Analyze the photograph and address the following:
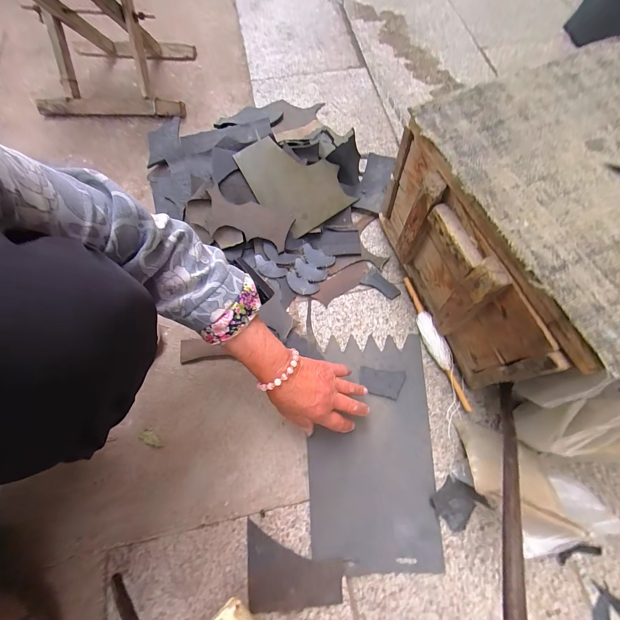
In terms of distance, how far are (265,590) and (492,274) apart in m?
0.475

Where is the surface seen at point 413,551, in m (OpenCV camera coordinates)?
(0.142, 0.329, 0.387)

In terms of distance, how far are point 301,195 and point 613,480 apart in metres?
0.665

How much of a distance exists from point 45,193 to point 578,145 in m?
0.530

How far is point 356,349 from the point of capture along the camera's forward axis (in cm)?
48.7

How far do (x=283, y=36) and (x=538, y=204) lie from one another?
3.875ft

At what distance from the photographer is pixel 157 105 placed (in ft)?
2.288

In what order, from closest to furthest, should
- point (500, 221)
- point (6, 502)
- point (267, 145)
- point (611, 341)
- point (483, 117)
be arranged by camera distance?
point (611, 341) < point (500, 221) < point (483, 117) < point (6, 502) < point (267, 145)

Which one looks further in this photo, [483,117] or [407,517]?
[407,517]

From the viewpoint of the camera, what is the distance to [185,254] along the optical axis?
0.998 ft

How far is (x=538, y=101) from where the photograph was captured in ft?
1.141

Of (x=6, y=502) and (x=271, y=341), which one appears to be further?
(x=6, y=502)

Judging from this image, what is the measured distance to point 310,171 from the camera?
0.555 metres

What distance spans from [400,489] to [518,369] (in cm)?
23.7

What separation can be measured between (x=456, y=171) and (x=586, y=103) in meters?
0.203

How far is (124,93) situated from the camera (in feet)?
2.292

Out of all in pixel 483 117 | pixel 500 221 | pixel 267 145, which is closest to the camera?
pixel 500 221

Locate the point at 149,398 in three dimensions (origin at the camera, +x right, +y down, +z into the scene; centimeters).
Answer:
(-25.1, 13.9, 44.3)

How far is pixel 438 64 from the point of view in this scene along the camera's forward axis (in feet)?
2.398

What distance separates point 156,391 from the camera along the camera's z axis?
448 mm

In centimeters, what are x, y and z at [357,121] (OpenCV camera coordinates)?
(11.9, -47.4, 71.5)

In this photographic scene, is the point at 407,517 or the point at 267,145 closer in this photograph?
the point at 407,517

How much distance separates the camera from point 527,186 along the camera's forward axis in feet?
1.011
